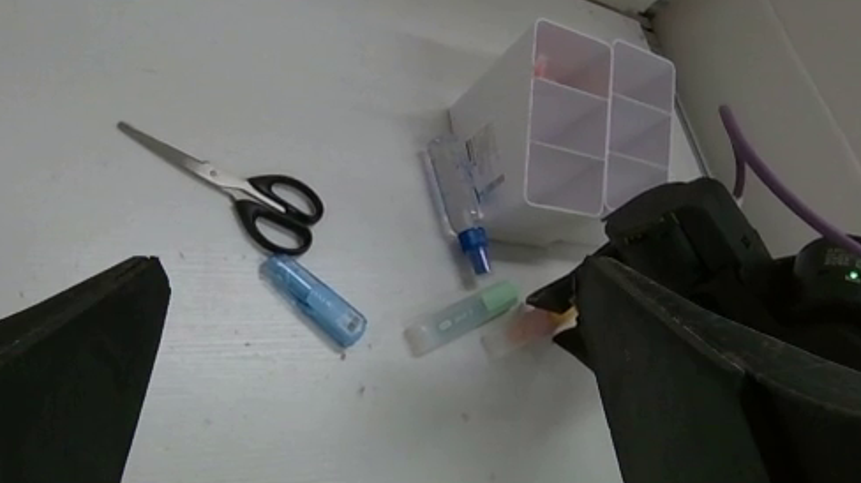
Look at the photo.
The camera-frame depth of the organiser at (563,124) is 63.9 centimeters.
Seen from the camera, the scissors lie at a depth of 49.6 centimeters.
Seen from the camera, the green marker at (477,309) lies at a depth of 55.4 centimeters.
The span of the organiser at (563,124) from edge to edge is 21.8 centimeters.
